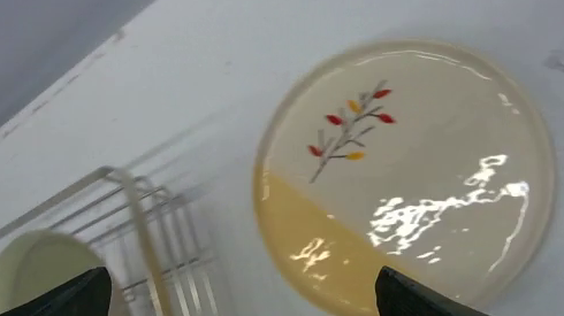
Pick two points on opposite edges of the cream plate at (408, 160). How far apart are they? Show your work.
True size ~ 21.1 cm
Edges: (256, 208), (551, 148)
Apparent size = sqrt((551 - 256)**2 + (208 - 148)**2) = 301 px
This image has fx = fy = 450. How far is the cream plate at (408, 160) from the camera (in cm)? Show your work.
Distance = focal length * true size / apparent size = 450 * 21.1 / 301 = 31.5 cm
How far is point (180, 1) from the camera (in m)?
0.466
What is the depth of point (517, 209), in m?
0.299
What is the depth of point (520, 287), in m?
0.303
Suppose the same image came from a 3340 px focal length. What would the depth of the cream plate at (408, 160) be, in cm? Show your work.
Distance = focal length * true size / apparent size = 3340 * 21.1 / 301 = 234.1 cm
